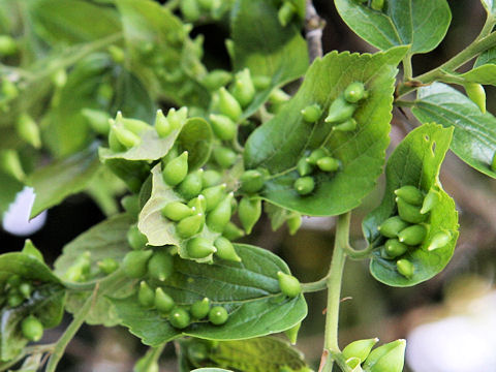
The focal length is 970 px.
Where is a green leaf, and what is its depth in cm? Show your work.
Pixel: (227, 291)
Opposite edges: (120, 316), (302, 296)
Apparent size = √((302 − 120)² + (316 − 296)²) = 183 px
Real size ≈ 4.6 cm
Depth = focal length × real size ÷ apparent size = 970 × 4.6 ÷ 183 = 24.4 cm
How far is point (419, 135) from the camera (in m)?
0.224
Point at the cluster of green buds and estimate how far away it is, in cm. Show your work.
Pixel: (410, 227)
Opposite edges: (398, 271), (421, 190)
Apparent size = √((421 − 398)² + (271 − 190)²) = 84 px
Real size ≈ 2.0 cm
Depth = focal length × real size ÷ apparent size = 970 × 2.0 ÷ 84 = 23.1 cm
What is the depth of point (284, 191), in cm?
25.0
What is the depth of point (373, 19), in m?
0.241
